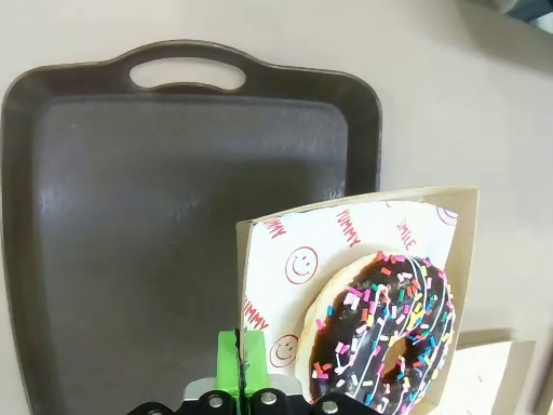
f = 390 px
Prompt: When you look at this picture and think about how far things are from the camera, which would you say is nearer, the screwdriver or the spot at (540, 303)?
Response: I can't find the screwdriver in this picture.

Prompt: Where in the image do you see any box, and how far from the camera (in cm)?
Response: (467, 256), 20.2 cm

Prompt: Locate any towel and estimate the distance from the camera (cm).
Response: I'd need a view that shows the towel, and this one doesn't.

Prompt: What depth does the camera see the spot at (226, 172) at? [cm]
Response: 29.7 cm.

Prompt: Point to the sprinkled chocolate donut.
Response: (383, 328)

